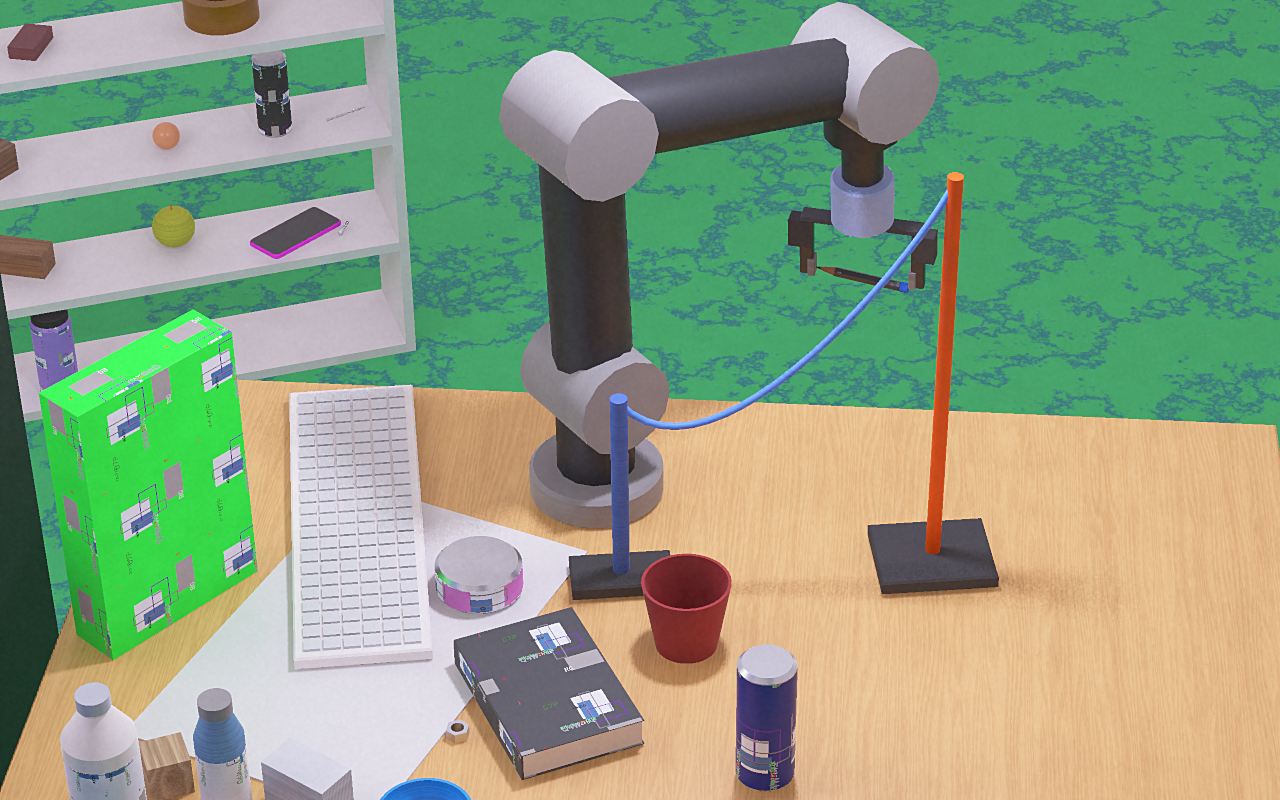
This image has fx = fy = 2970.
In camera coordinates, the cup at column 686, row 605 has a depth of 2.83 m.
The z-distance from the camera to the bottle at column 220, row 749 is 2.56 m.
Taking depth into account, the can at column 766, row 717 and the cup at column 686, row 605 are 0.26 m apart.
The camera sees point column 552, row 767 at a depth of 2.67 m.
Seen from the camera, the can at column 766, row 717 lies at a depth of 2.60 m.
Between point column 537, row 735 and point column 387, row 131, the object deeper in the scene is point column 387, row 131.
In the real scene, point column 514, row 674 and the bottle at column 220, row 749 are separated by 0.31 m, point to point.
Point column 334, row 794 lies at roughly 2.60 m from the camera.
